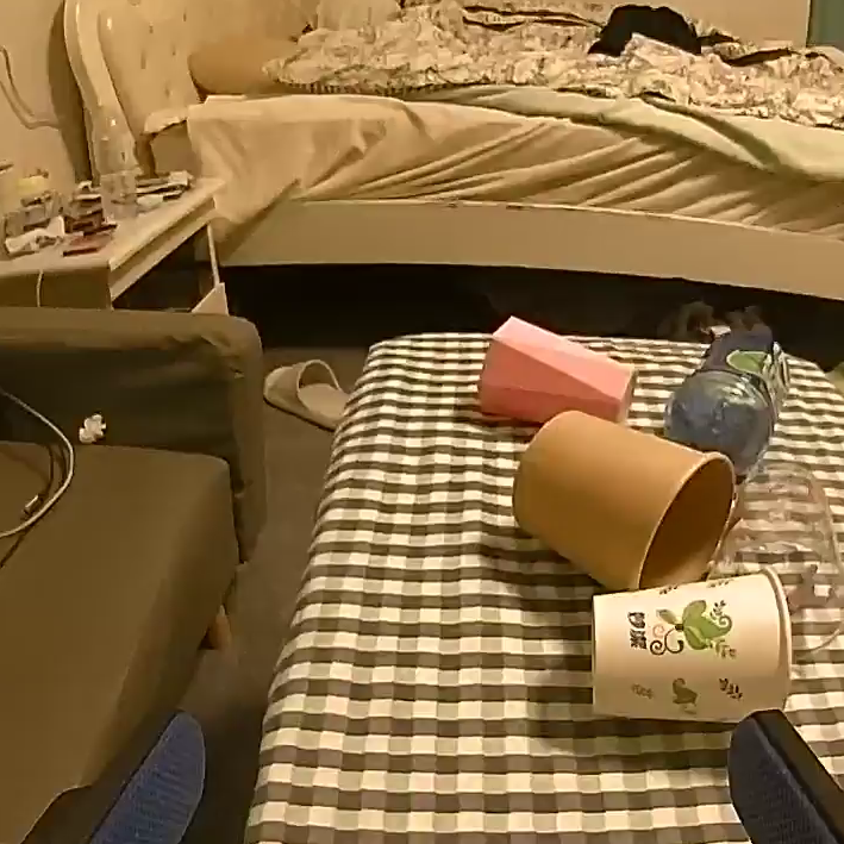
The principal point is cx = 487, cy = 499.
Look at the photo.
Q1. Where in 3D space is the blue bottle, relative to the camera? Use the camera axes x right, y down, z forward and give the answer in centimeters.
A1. 16.3, -7.1, 43.9

